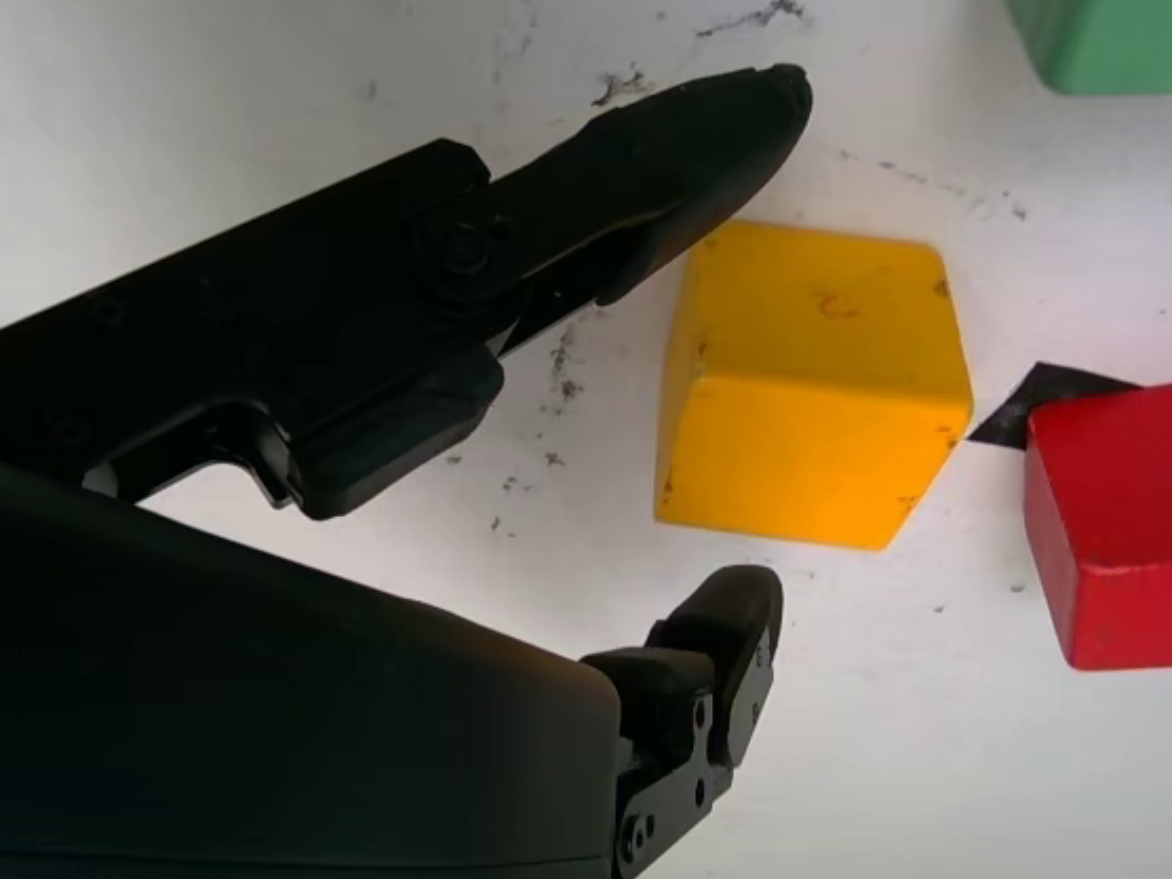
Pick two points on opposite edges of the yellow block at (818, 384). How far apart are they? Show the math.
True size ≈ 6.2 cm
Edges: (799, 540), (837, 234)
Size in pixels = √((837 - 799)² + (540 - 234)²) = 308 px
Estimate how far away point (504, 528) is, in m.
0.27
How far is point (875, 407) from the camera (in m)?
0.14
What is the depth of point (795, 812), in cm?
45.0
